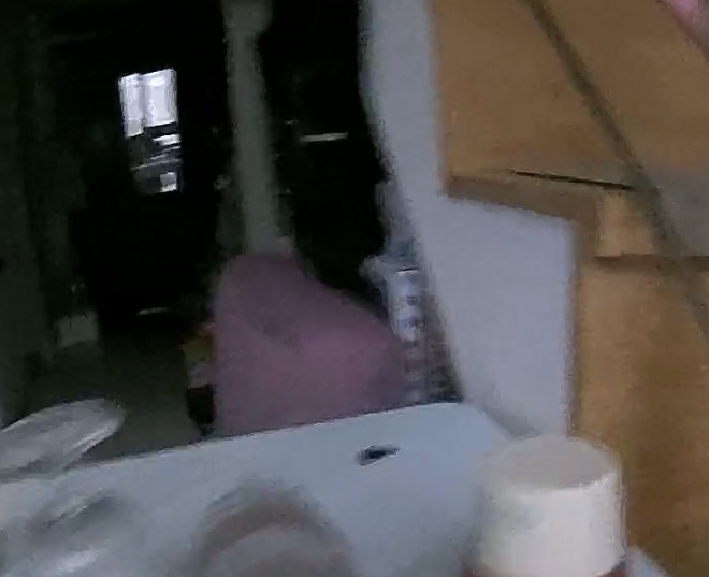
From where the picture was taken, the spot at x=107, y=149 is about 4.19 m away.
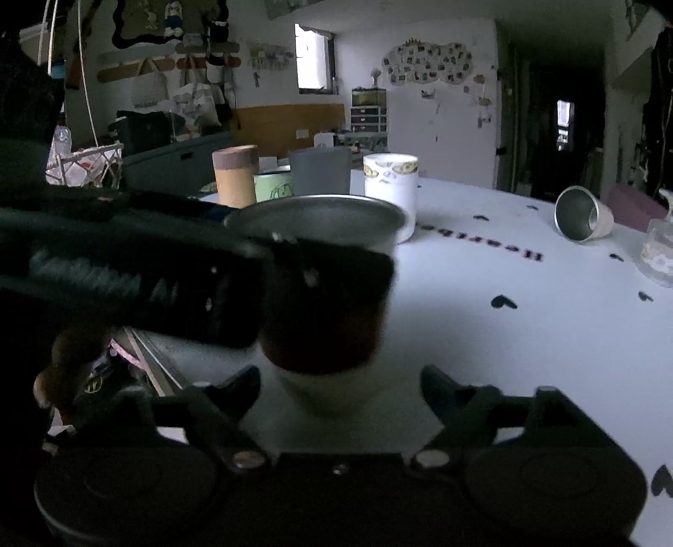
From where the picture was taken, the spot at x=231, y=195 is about 0.43 m away.
